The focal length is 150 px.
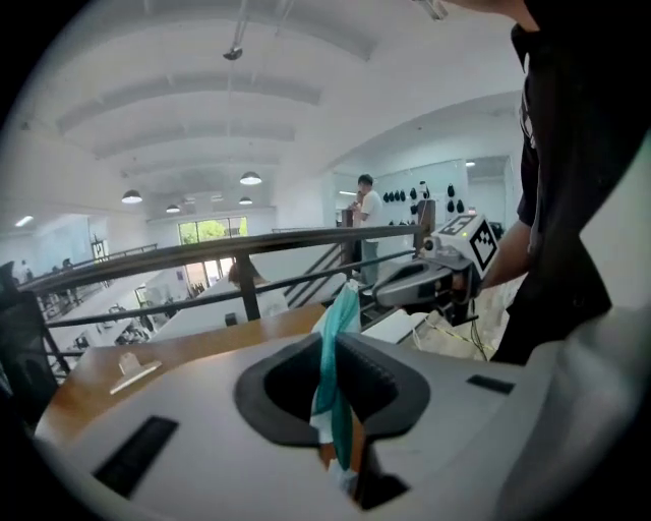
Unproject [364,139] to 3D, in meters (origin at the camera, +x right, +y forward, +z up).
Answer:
(0.554, 1.838, 1.681)

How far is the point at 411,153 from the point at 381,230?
10.400 feet

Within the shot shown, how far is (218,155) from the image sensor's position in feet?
10.938

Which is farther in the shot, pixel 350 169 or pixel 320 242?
pixel 350 169

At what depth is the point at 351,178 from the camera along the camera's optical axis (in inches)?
150.38

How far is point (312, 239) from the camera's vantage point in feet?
2.244

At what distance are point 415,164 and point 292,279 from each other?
3677mm

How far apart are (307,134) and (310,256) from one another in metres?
2.932

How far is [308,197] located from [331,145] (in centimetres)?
154.1

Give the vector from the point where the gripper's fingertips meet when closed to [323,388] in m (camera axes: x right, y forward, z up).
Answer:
(-0.009, -0.020, -0.041)

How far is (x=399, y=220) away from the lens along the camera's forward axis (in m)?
3.559

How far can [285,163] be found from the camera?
4288 millimetres

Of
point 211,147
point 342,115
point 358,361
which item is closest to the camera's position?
point 358,361

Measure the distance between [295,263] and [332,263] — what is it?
1.944ft

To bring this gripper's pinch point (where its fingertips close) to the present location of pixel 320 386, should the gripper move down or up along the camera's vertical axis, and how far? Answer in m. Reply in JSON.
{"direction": "down", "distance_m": 0.039}

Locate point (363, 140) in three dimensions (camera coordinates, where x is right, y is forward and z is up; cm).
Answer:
(54.2, 185.5, 167.6)

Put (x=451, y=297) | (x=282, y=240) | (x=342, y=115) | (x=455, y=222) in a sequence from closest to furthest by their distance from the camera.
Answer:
(x=451, y=297), (x=455, y=222), (x=282, y=240), (x=342, y=115)

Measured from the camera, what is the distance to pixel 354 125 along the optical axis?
1.890m

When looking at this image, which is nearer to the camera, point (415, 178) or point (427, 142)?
point (427, 142)

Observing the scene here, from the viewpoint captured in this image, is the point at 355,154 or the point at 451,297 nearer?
the point at 451,297

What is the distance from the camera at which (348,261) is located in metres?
2.529

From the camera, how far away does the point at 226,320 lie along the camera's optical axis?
1779mm

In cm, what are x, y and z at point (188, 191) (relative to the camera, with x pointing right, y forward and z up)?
(-473.1, 397.6, 226.1)

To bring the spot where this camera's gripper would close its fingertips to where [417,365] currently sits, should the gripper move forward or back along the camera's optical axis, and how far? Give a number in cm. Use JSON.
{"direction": "back", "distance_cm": 5.6}

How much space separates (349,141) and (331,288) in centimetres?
249.0

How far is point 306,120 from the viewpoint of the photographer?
2900mm

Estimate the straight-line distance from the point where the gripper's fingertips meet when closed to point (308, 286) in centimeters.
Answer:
241.5
